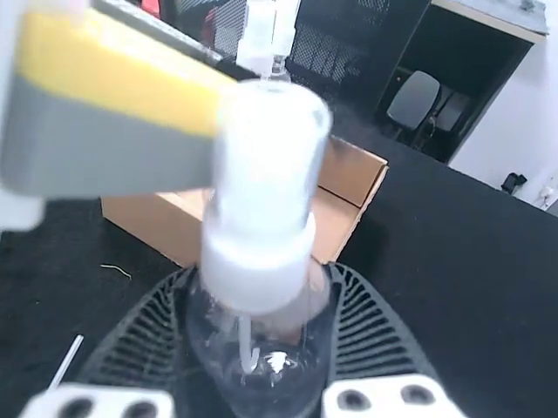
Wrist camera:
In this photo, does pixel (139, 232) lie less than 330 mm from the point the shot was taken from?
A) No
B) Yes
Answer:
B
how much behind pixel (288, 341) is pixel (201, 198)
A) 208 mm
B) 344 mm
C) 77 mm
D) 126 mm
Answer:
A
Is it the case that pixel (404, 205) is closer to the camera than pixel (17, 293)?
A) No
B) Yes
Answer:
A
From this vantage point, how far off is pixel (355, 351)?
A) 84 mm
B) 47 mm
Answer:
A
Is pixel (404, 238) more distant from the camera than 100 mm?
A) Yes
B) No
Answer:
A
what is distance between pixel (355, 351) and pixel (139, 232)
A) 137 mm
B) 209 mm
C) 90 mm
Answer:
B
